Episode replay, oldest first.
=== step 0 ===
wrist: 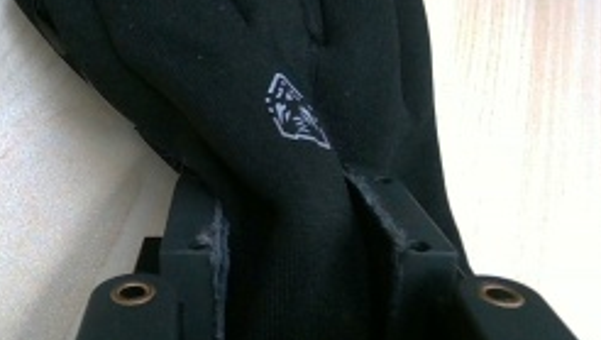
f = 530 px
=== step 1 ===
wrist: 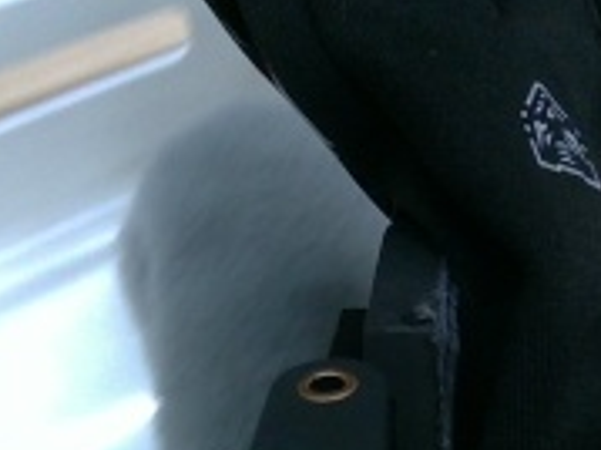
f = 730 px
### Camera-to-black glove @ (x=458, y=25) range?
9.1 centimeters

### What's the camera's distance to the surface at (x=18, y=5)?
21.6 centimeters

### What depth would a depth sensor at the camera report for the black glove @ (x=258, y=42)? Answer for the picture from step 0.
9.4 centimeters

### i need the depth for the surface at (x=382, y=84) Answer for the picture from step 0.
11.2 centimeters

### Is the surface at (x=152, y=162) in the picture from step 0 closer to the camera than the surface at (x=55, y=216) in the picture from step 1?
yes

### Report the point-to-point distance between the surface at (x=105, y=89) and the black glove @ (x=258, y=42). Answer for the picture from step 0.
2.8 centimeters

